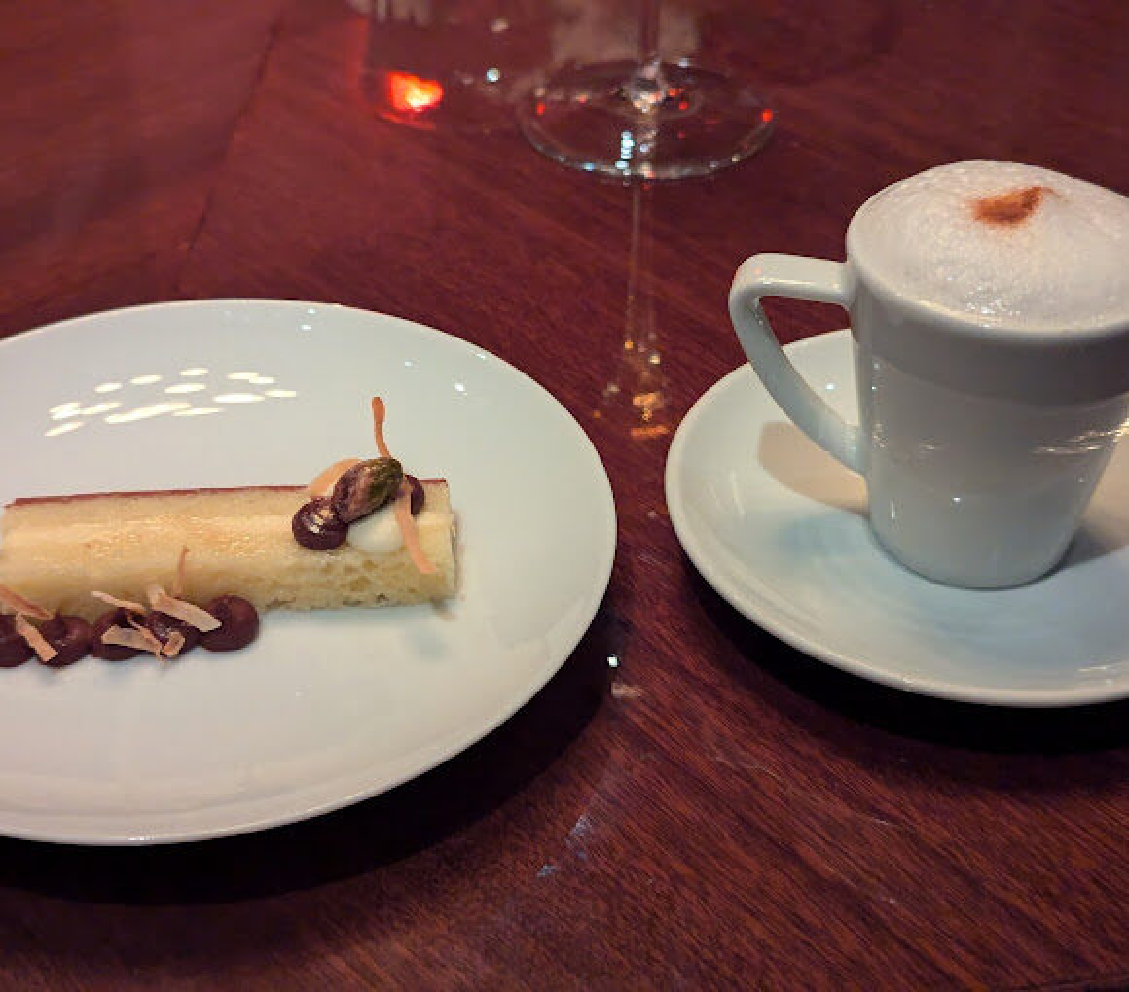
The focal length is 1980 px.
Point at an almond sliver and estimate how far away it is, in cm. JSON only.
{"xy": [182, 609], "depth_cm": 48.3}
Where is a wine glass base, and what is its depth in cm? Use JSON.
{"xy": [645, 121], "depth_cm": 74.5}
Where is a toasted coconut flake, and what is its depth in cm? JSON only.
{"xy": [411, 531], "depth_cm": 49.4}
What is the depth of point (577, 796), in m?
0.46
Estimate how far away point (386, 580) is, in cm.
49.8
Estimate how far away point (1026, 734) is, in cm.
47.1
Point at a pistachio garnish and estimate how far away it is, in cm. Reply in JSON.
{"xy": [364, 489], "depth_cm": 49.9}
